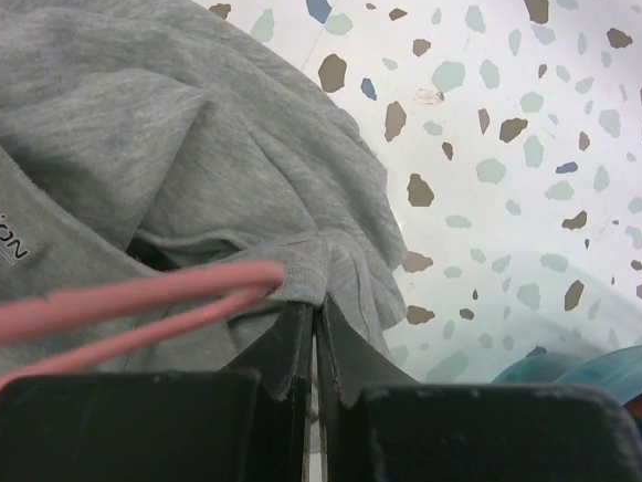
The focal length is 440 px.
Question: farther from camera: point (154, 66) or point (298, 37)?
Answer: Point (298, 37) is the farther one.

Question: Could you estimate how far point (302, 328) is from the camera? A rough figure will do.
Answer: 10 cm, roughly.

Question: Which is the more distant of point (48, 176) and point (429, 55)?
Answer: Point (429, 55) is further away.

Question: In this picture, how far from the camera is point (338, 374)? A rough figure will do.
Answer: Estimated at 8 cm.

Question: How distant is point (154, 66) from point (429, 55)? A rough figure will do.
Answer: 14 cm or so.

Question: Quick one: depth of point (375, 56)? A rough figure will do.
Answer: It's 23 cm away.

